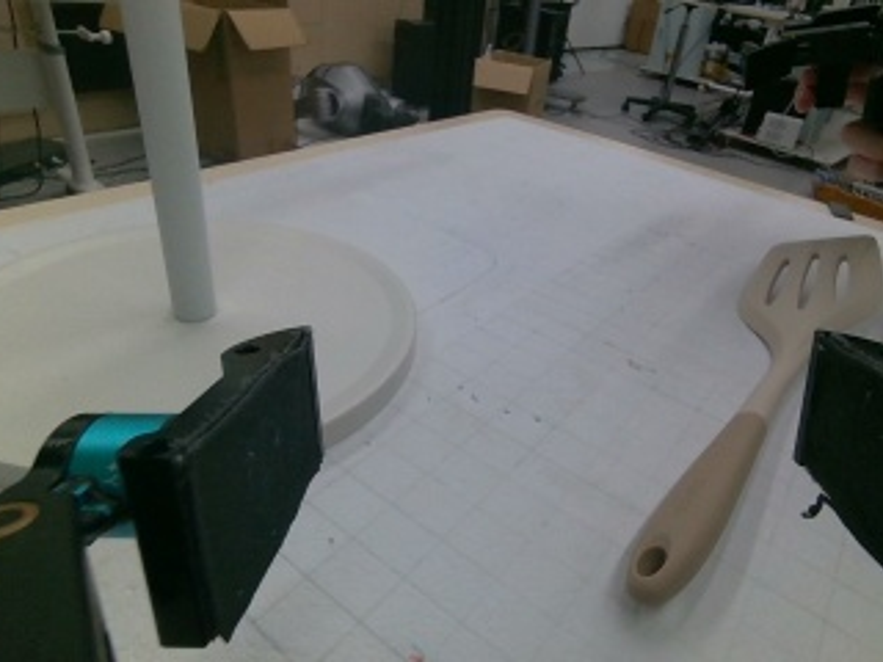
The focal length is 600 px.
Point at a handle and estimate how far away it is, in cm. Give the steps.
Pixel: (682, 528)
Edges: (672, 490), (724, 525)
Span in the image = √((724 - 672)² + (525 - 490)²) = 63 px
Real span ≈ 2.1 cm
Depth = focal length · real span / span in the image = 600 · 2.1 / 63 = 20.0 cm
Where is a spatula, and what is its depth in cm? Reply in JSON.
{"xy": [815, 285], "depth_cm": 36.1}
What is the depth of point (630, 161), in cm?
63.4
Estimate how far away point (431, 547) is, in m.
0.205
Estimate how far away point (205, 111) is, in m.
2.119
